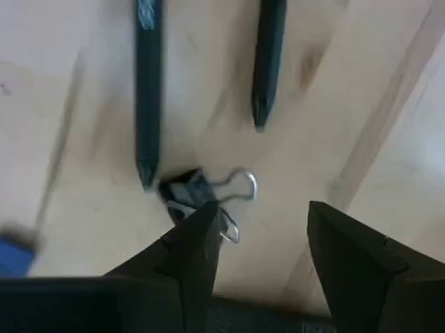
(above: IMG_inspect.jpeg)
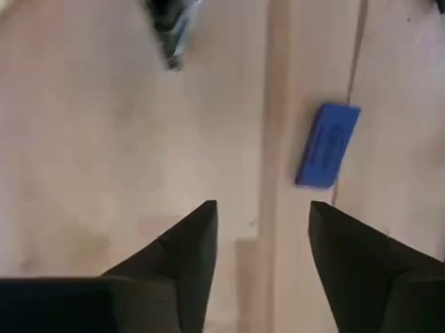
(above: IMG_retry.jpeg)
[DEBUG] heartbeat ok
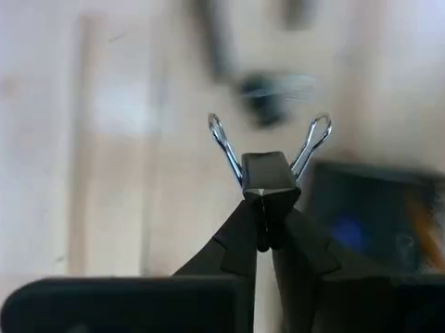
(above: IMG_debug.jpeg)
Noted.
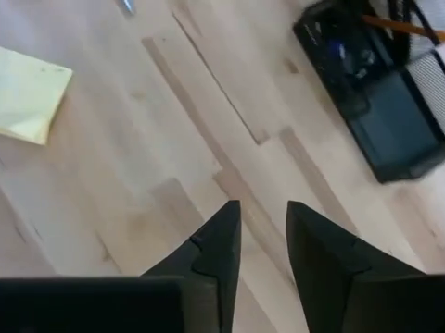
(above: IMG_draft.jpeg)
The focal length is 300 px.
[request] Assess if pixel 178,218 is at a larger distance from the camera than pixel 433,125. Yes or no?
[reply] No
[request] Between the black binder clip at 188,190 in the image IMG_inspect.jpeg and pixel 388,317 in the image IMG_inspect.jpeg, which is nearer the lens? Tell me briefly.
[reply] Pixel 388,317 in the image IMG_inspect.jpeg.
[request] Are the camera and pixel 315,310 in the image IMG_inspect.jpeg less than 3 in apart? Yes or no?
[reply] No
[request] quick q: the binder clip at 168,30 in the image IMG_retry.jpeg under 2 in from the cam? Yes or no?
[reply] No
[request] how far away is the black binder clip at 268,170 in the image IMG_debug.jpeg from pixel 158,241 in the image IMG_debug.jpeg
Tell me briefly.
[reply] Close to 4.7 in.
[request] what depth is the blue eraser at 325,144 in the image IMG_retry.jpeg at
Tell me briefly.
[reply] Approximately 6.1 in.
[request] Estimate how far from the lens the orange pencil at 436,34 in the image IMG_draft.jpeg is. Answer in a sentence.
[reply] Its depth is about 10.9 in.
